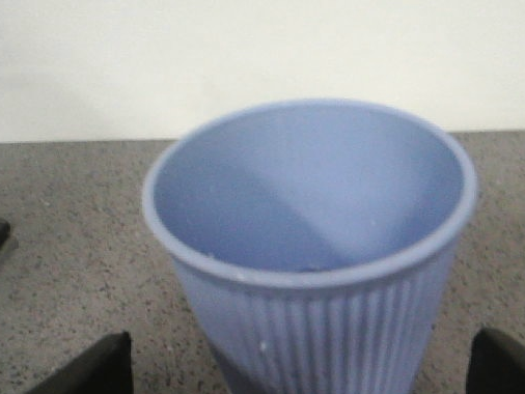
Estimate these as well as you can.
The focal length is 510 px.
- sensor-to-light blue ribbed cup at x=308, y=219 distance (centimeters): 18
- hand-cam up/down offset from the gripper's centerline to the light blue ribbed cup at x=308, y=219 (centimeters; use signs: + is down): -1
